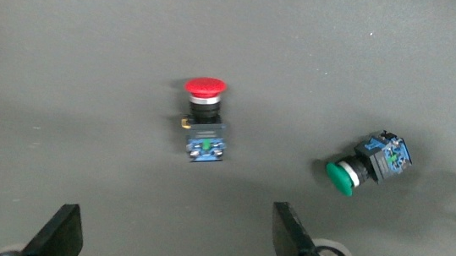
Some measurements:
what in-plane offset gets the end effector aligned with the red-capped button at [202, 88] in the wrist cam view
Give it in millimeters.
Right by 13 mm / up by 62 mm.
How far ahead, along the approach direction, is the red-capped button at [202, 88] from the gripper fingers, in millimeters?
140 mm.
